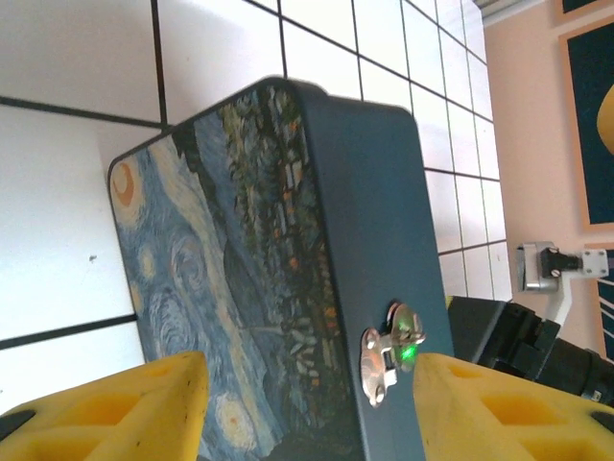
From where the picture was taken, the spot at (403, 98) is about 16 in away.
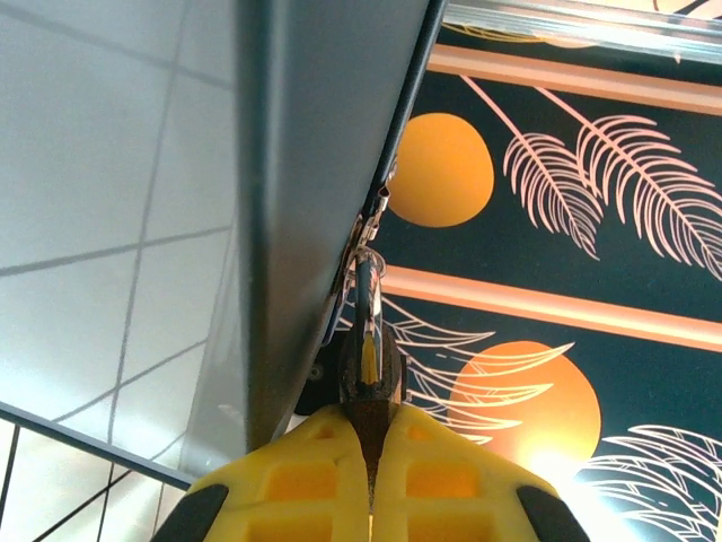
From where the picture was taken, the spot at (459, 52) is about 27 in away.
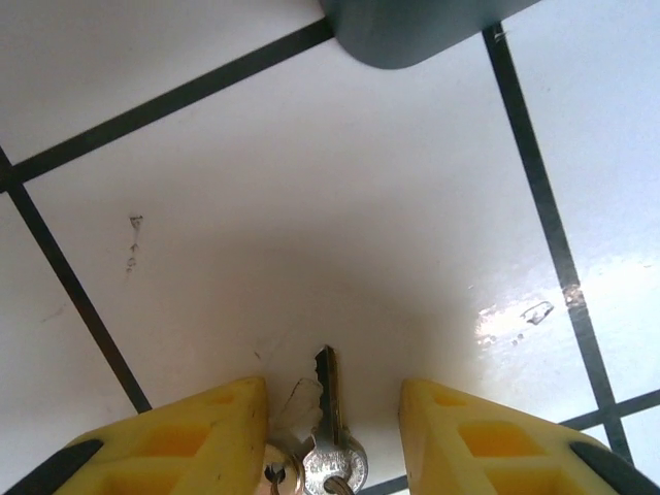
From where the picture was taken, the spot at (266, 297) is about 3 in away.
